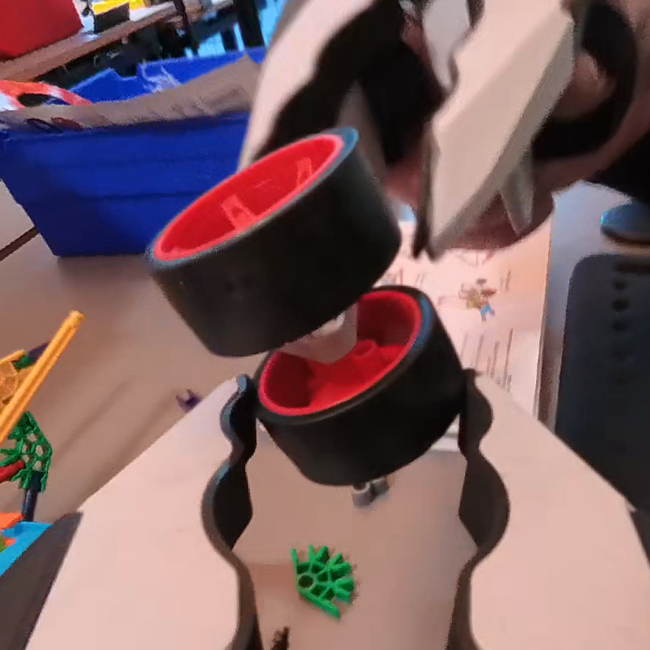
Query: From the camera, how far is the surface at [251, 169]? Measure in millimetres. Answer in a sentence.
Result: From the lens, the surface at [251, 169] is about 123 millimetres away.
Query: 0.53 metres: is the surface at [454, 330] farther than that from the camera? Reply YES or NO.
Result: NO
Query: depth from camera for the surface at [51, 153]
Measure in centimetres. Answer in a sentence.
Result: The surface at [51, 153] lies at roughly 50.8 centimetres from the camera.
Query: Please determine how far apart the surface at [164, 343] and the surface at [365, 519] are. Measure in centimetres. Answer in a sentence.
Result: The real-world distance between the surface at [164, 343] and the surface at [365, 519] is approximately 21.7 centimetres.
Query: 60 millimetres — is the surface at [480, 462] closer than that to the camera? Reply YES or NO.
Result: NO
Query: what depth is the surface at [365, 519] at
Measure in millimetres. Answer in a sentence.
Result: From where the picture was taken, the surface at [365, 519] is about 258 millimetres away.
